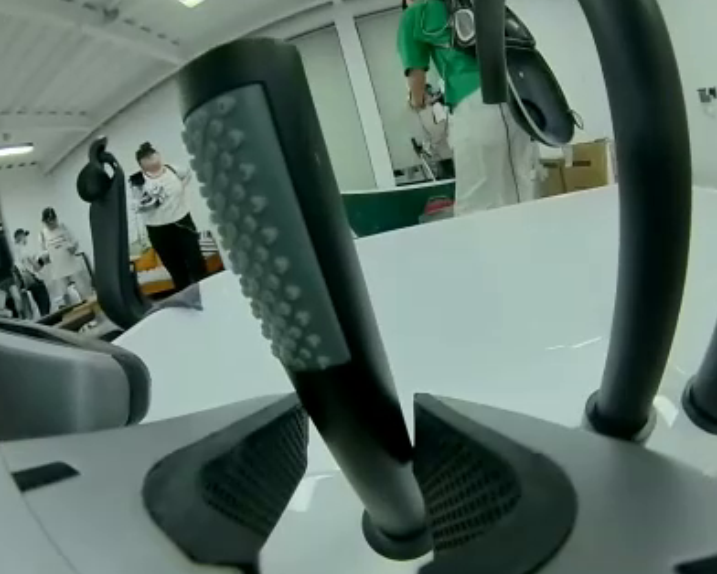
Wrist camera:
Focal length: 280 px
Between the spot at (410, 183) and the spot at (483, 351), the one that comes first in depth is the spot at (483, 351).
Relative to the camera, the spot at (472, 79) sits at a depth of 3.1 feet.
The estimated distance from the spot at (472, 79) to the spot at (236, 26) is 9.9 feet.
The direct distance between the spot at (176, 50) and the spot at (410, 183) works out to 10.9 feet.
The spot at (483, 351) and the spot at (359, 167) are 9.4 feet apart.
From the lens, the spot at (571, 154) is about 6.3 feet away.
The spot at (236, 26) appears at a camera distance of 7.2 feet.
The scene depth at the spot at (176, 50) is 7.3 feet.
